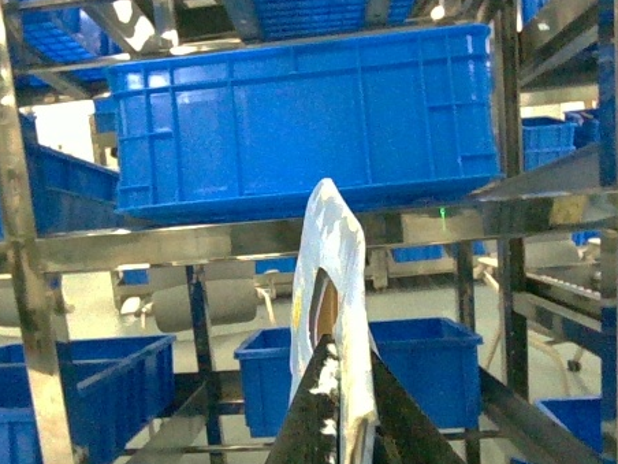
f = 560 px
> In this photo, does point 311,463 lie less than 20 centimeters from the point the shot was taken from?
Yes
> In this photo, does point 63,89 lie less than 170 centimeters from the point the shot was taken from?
Yes
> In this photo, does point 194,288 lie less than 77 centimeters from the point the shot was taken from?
No
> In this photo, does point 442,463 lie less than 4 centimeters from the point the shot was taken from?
No
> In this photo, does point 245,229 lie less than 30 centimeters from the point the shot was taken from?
No
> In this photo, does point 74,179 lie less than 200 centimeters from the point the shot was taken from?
Yes
